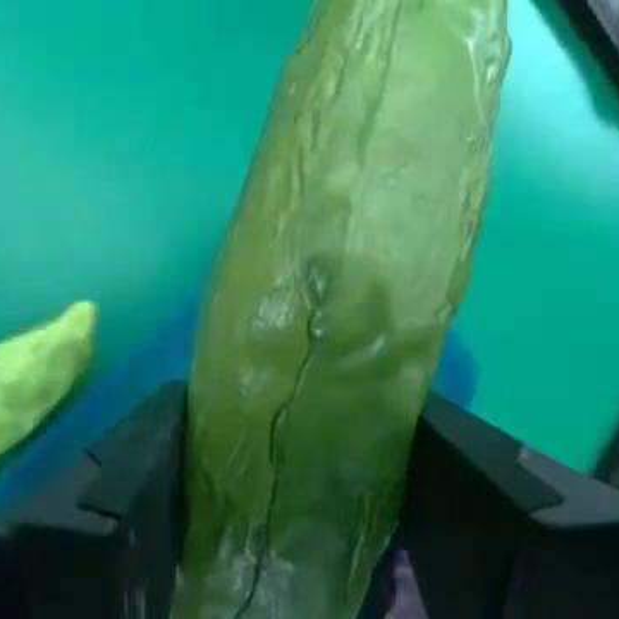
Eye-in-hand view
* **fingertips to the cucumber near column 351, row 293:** 1.4 inches
